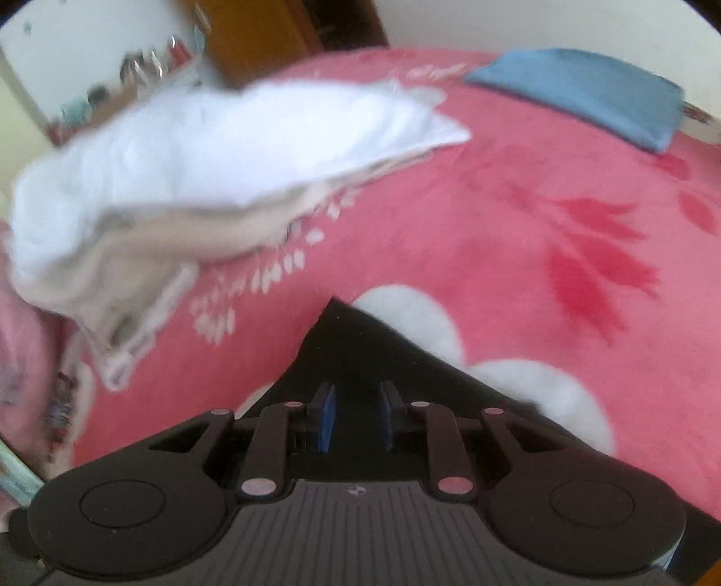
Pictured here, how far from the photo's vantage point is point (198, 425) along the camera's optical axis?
7.7 centimetres

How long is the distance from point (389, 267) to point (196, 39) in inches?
78.00

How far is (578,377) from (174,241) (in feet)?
1.039

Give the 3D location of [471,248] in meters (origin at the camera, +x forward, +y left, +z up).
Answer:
(0.215, -0.076, 0.039)

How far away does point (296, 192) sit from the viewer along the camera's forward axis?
28.6 cm

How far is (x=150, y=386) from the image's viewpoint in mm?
246

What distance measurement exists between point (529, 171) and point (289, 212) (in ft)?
0.696

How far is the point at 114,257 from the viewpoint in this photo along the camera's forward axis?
0.838ft

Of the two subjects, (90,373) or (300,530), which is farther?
(90,373)

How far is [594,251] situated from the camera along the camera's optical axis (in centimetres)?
18.1

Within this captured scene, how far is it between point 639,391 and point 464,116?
0.310m

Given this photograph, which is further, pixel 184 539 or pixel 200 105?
pixel 200 105

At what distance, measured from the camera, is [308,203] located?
294 mm

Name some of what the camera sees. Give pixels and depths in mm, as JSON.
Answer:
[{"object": "blue cloth", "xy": [581, 94], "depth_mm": 263}]

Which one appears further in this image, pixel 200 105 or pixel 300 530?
pixel 200 105

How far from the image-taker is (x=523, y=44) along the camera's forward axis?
879mm

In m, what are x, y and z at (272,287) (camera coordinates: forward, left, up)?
(0.256, 0.067, 0.014)

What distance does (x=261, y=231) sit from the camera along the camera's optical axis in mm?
282
